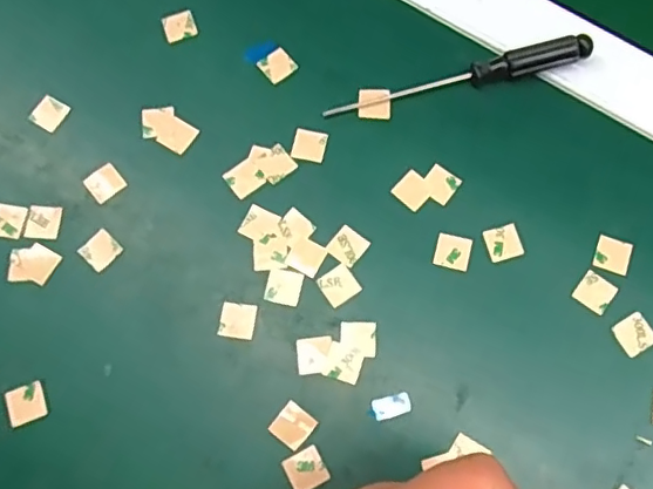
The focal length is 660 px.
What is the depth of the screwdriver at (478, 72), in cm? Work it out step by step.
Opposite edges: (322, 115), (593, 44)
True size across the view ≈ 13.6 cm
Apparent size = √((593 − 322)² + (115 − 44)²) = 280 px
Depth = focal length × true size / apparent size = 660 × 13.6 / 280 = 32.1 cm
